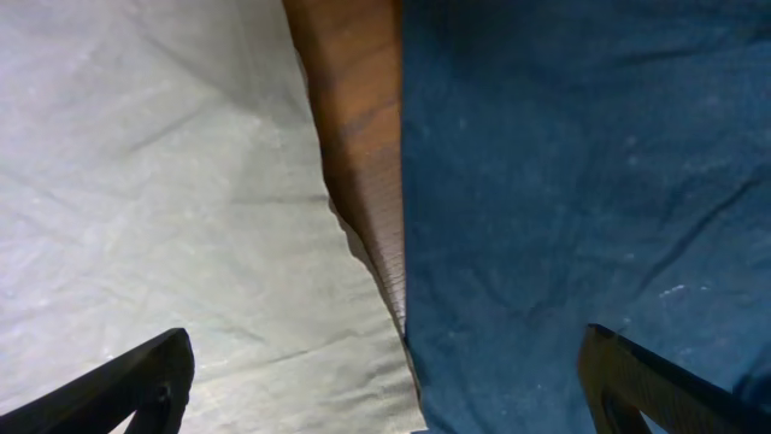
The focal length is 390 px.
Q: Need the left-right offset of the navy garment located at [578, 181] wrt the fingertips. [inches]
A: About 3.7 inches to the right.
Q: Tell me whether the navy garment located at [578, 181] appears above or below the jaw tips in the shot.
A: In the shot, the navy garment located at [578, 181] is above the jaw tips.
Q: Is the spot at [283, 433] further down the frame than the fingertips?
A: Yes.
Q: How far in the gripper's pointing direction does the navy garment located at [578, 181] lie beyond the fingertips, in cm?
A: 10.8 centimeters in the pointing direction.
